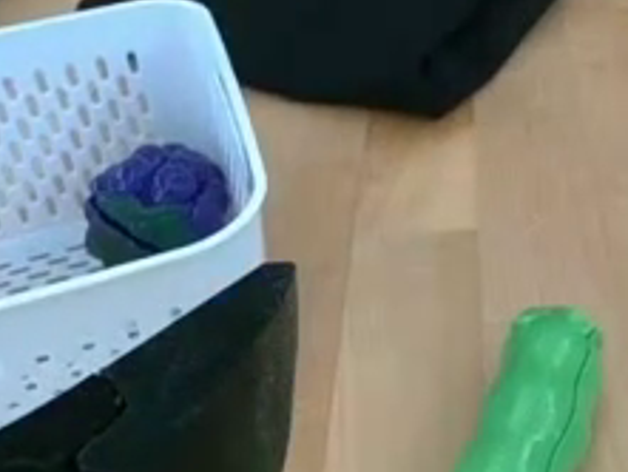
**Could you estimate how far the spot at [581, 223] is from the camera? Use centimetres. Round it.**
34

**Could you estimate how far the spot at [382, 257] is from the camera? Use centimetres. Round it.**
34

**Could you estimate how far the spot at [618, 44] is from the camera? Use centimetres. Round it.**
43

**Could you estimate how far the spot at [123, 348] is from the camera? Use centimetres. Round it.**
24

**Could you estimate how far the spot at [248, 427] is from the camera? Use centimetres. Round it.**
8

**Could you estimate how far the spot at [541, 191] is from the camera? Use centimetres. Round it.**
35

